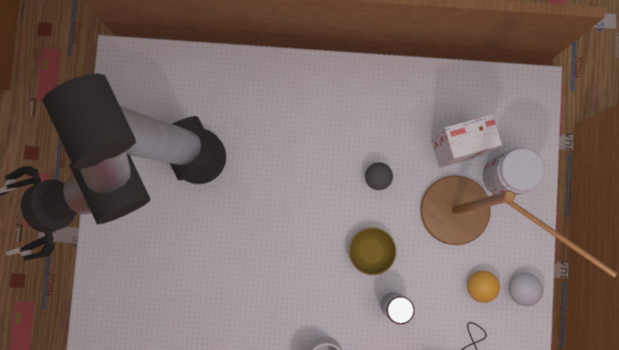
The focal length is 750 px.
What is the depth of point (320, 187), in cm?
155.5
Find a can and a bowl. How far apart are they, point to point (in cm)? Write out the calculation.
Can: at (397, 308), depth ≈ 139.9 cm
Bowl: at (372, 251), depth ≈ 153.8 cm
Offset in the image plane ≈ 9.8 cm
Depth offset = 153.8 − 139.9 = 13.9 cm
Straight-line distance = √(offset in the image plane² + depth offset²) = √(9.8² + 13.9²) = 17.0 cm
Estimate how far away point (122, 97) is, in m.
1.576
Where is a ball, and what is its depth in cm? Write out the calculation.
Position in the image: (483, 286)
Opposite edges: (467, 286), (499, 286)
Size in the image = 499 − 467 = 32 px
True size ≈ 6.2 cm
Distance = focal length × true size / size in the image = 750 × 6.2 / 32 = 145.3 cm
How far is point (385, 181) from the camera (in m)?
1.503
